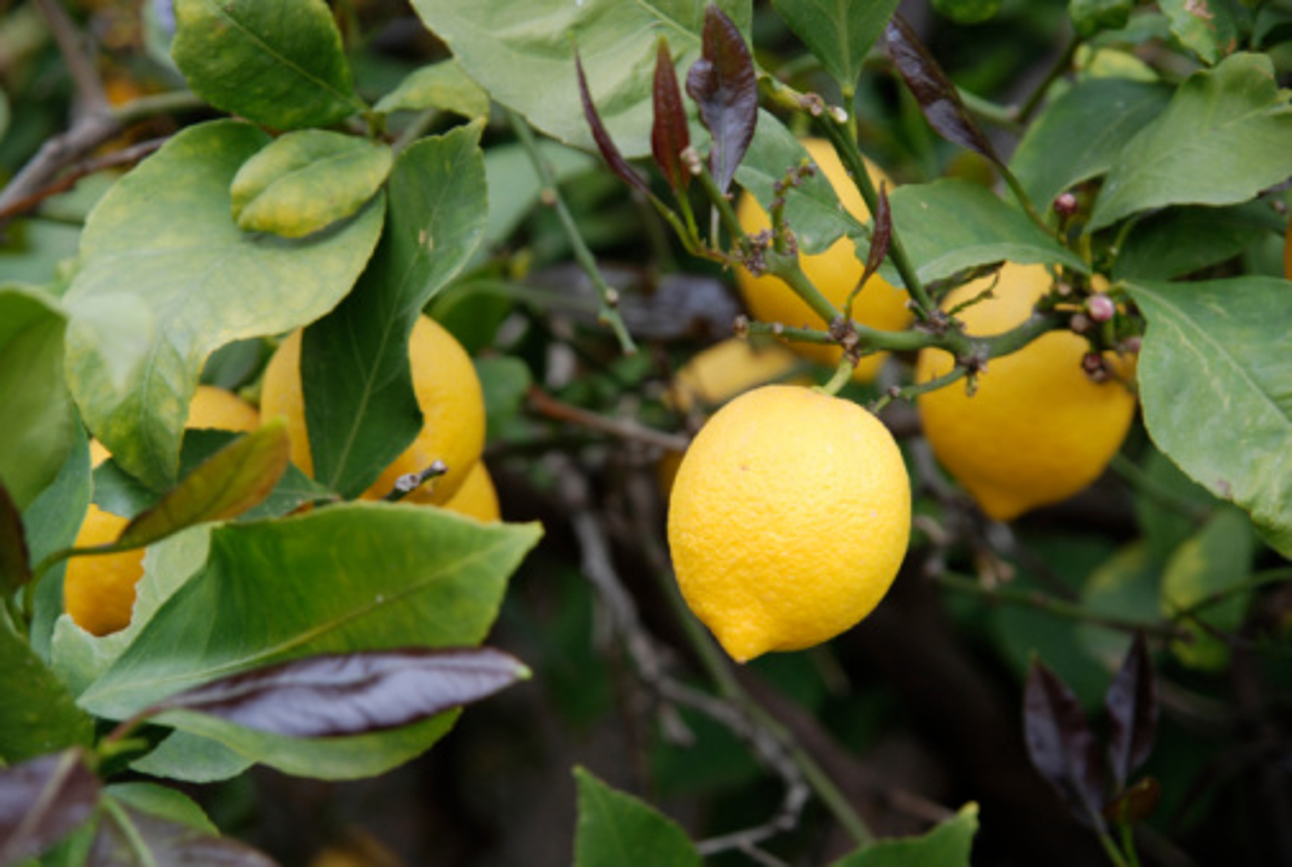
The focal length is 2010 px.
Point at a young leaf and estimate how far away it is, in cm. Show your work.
Location: (351, 691)
Opposite edges: (154, 709), (528, 671)
Span in the image = √((528 − 154)² + (709 − 671)²) = 376 px
Real span ≈ 8.4 cm
Depth = focal length × real span / span in the image = 2010 × 8.4 / 376 = 44.9 cm
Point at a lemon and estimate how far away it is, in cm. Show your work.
Location: (786, 520)
Opposite edges: (738, 661), (830, 397)
Span in the image = √((830 − 738)² + (661 − 397)²) = 280 px
Real span ≈ 7.1 cm
Depth = focal length × real span / span in the image = 2010 × 7.1 / 280 = 51.0 cm
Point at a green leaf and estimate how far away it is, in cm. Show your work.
Location: (318, 597)
Opposite edges: (83, 694), (533, 535)
Span in the image = √((533 − 83)² + (694 − 535)²) = 477 px
Real span ≈ 11.3 cm
Depth = focal length × real span / span in the image = 2010 × 11.3 / 477 = 47.6 cm
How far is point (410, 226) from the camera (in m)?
0.570
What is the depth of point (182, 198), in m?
0.579
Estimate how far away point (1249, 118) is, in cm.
56.3
